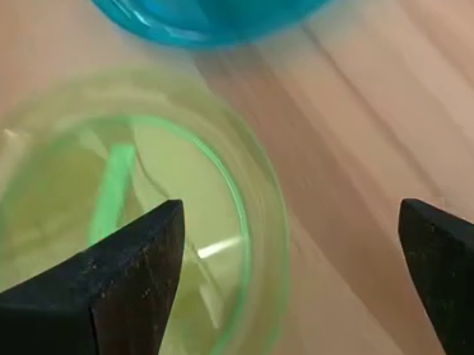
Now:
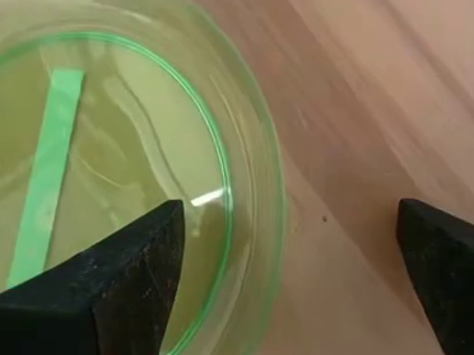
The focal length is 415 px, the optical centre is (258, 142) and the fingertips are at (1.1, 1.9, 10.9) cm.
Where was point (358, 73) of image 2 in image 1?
[344, 151]
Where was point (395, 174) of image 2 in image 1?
[375, 231]
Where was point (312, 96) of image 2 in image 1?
[310, 168]
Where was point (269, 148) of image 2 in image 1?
[276, 203]
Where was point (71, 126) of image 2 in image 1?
[123, 183]
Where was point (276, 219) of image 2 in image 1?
[282, 261]
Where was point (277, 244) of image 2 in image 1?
[283, 282]
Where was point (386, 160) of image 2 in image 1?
[367, 220]
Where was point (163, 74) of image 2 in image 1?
[196, 149]
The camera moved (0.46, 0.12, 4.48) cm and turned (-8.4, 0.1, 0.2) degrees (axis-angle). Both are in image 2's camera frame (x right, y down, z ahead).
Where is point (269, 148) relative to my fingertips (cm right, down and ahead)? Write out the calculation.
Match in image 1: (276, 203)
Lens distortion: small
Without the rotation = (276, 203) rotated by (8.4, -0.1, -0.2) degrees = (275, 142)
Shift in x = 275 - 269 = 6 px, too small to triangulate
Estimated depth ≈ 11.9 cm
Right of the camera = (x - centre x) · depth / focal length = (269 - 258) · 11.9 / 415 = 0.3 cm
Down from the camera = (y - centre y) · depth / focal length = (148 - 142) · 11.9 / 415 = 0.2 cm
From the fingertips = (right, down, depth) - fingertips = (0.3, 0.2, 11.9) - (1.1, 1.9, 10.9) = (-0.8, -1.7, 1.0) cm
Would the fingertips close on that exact spot? no
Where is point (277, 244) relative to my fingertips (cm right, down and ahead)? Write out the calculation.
Match in image 1: (283, 282)
Lens distortion: small
Without the rotation = (283, 282) rotated by (8.4, -0.1, -0.2) degrees = (282, 217)
Shift in y = 217 - 244 = -27 px
Pixels from centre = 217 - 142 = 75 px
Depth = (focal length · move down - pixels from centre · move ahead) / shift = (415 · 0.12 - 75 · 4.48) / (-27) = (49.8 - 336) / (-27) = -286.2 / (-27) = 10.6 cm
Right of the camera = (x - centre x) · depth / focal length = (277 - 258) · 10.6 / 415 = 0.5 cm
Down from the camera = (y - centre y) · depth / focal length = (244 - 142) · 10.6 / 415 = 2.6 cm
From the fingertips = (right, down, depth) - fingertips = (0.5, 2.6, 10.6) - (1.1, 1.9, 10.9) = (-0.6, 0.7, -0.3) cm
Would the fingertips close on that exact spot? yes
